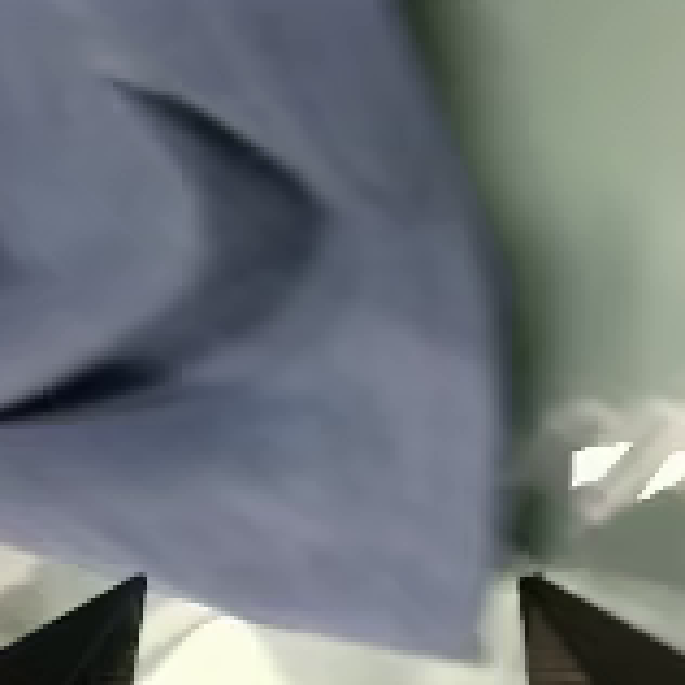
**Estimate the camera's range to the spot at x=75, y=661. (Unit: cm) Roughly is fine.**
About 15 cm

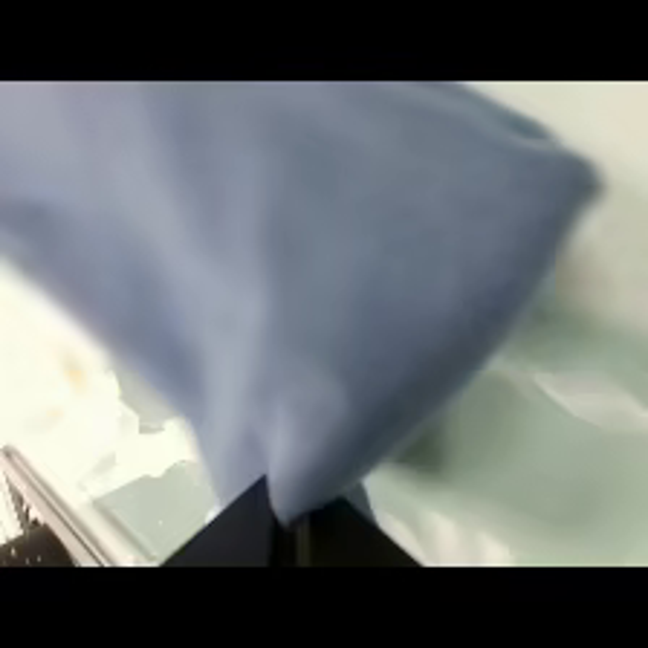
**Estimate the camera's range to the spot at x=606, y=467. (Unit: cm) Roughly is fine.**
About 15 cm

